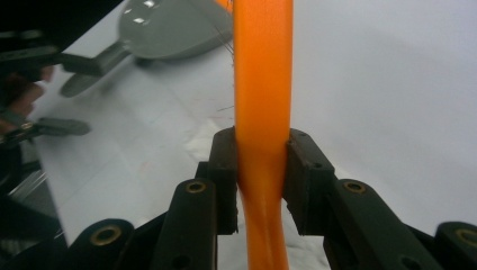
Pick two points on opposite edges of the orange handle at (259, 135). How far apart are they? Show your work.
Real size ~ 2.0 cm
Edge pixels: (236, 135), (288, 135)
Size in the image = 288 - 236 = 52 px
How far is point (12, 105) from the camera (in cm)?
26.3
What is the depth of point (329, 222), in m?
0.076
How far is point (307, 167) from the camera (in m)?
0.076
